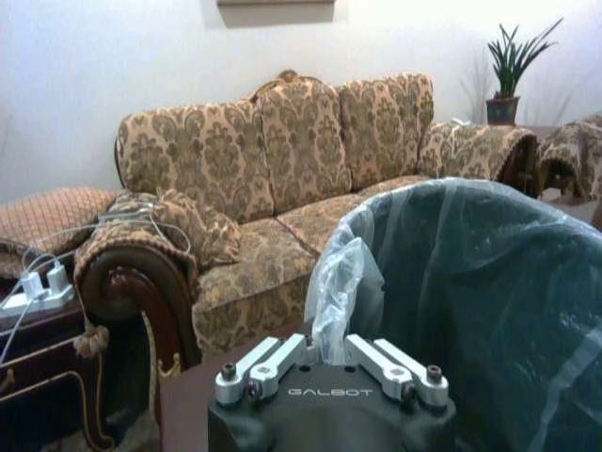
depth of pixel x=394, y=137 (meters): 2.14
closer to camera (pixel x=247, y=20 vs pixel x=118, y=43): pixel x=118, y=43
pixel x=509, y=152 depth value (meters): 1.72
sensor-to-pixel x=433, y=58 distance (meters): 2.63
